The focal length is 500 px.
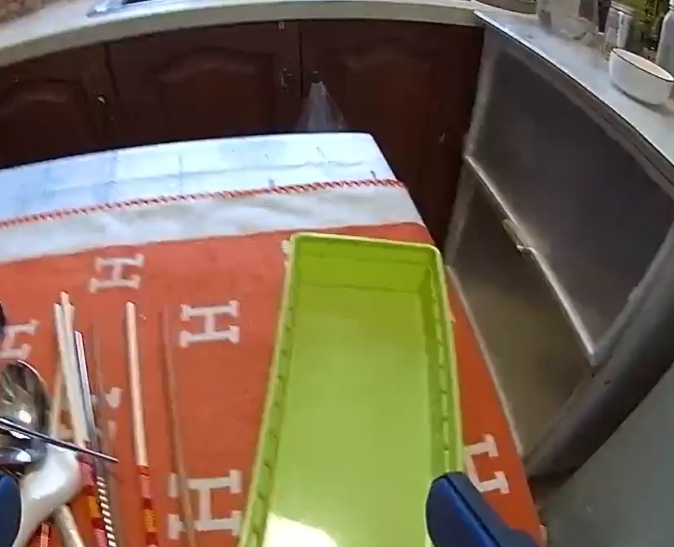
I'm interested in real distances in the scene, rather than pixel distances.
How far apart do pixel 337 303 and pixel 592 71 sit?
1.987 ft

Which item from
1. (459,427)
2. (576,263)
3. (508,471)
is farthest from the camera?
(576,263)

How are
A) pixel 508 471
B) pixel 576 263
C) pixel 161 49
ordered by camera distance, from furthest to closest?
1. pixel 161 49
2. pixel 576 263
3. pixel 508 471

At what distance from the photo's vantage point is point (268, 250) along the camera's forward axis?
0.445 m

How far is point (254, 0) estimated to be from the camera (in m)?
0.810

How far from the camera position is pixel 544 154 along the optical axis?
2.560 ft

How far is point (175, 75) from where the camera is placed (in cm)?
86.5

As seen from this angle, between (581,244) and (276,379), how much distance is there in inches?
23.71

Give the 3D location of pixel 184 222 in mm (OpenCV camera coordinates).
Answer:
(-146, -52, 468)

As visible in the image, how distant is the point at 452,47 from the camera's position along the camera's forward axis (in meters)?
0.933

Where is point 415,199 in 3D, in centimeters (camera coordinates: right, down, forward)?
(19.1, -17.8, 118.5)

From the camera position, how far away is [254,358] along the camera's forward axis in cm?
35.7

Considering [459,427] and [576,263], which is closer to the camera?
[459,427]

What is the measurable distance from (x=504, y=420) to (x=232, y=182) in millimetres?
367

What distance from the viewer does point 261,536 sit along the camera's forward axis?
255mm

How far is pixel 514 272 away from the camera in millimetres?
937

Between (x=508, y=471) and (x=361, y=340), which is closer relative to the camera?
(x=508, y=471)

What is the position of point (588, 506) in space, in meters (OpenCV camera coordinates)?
(0.437, 0.356, 0.683)

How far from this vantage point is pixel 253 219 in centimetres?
47.9

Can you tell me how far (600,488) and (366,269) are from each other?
0.580 metres

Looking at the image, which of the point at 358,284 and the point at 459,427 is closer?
the point at 459,427

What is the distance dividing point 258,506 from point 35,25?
1.039m

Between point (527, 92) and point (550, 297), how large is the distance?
352 millimetres
